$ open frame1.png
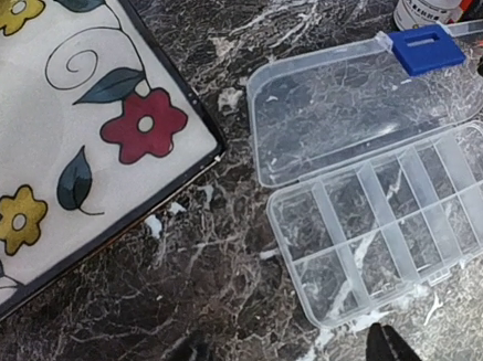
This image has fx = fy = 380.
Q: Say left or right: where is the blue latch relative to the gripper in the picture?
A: Right.
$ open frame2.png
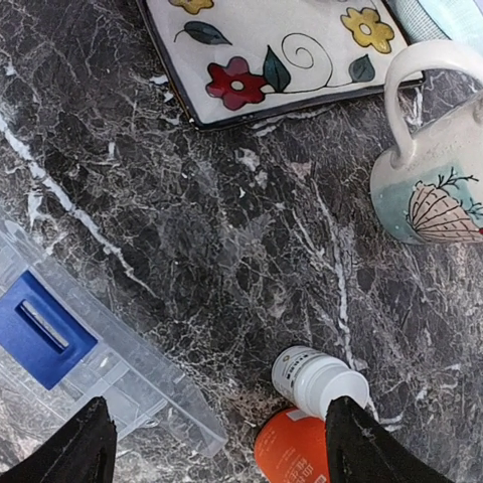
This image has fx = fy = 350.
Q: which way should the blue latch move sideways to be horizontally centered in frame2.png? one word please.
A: Right.
